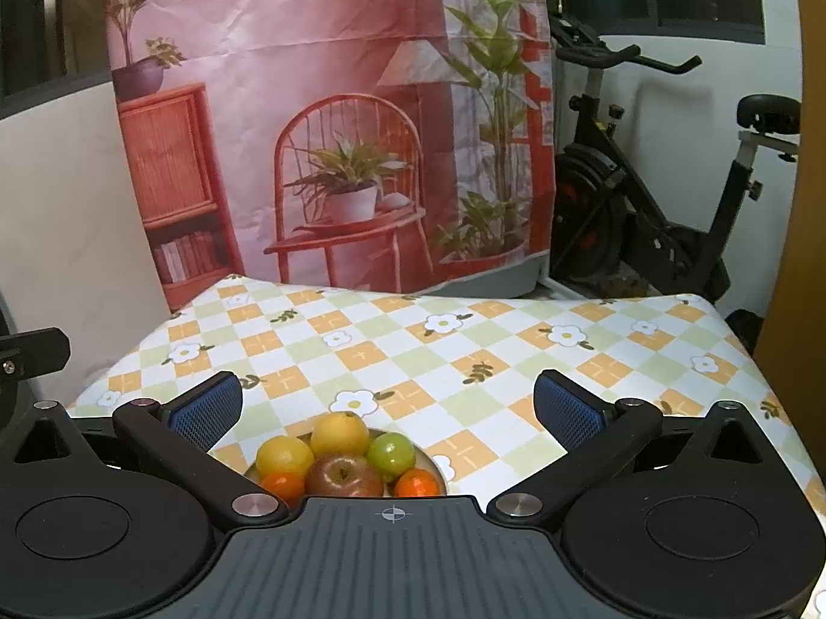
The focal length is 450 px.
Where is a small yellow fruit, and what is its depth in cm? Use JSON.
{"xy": [340, 432], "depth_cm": 38.8}
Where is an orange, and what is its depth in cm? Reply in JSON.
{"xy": [416, 481], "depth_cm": 35.2}
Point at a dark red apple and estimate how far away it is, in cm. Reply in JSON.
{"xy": [334, 475], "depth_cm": 33.9}
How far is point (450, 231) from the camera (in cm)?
141.1
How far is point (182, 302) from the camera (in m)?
1.074
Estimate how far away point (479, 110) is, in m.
1.305
